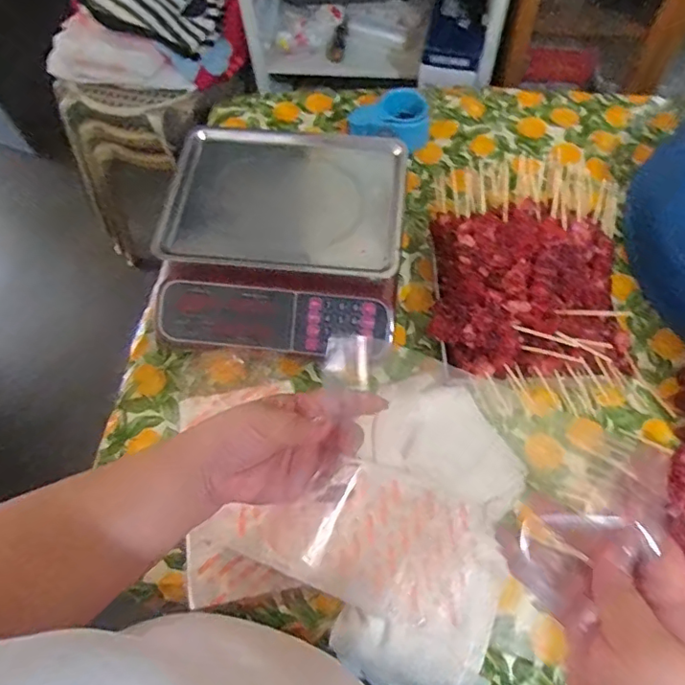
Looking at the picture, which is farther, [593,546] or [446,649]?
[446,649]

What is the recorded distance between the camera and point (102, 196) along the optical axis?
144.3 centimetres

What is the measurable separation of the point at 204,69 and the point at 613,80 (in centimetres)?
85.9

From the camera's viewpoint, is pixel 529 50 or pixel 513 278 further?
pixel 529 50

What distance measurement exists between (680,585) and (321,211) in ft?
1.984

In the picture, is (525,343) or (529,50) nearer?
(525,343)

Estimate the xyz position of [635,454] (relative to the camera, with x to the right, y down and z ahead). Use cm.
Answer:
(35.6, 13.5, 66.6)

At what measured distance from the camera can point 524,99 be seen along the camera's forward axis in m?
0.945

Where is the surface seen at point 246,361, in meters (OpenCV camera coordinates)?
(-0.130, 0.025, 0.749)

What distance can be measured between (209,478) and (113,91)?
3.503 ft

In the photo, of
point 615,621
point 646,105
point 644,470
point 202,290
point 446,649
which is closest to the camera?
point 615,621

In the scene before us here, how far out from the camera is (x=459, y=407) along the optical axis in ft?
2.328

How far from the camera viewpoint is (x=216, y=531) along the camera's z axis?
667 mm

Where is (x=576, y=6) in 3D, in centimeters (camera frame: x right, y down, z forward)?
(45.4, -65.4, 103.3)

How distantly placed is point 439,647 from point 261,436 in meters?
0.342

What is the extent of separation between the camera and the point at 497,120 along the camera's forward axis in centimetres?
92.5

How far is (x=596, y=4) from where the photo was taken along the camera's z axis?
102.8 cm

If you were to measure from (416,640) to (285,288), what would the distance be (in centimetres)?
44.0

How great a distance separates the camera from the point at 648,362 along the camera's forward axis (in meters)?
0.743

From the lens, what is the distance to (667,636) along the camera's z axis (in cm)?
29.0

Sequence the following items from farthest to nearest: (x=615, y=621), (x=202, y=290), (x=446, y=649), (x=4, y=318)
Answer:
(x=4, y=318), (x=202, y=290), (x=446, y=649), (x=615, y=621)

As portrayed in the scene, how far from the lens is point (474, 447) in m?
0.700

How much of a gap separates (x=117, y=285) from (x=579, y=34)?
1399mm
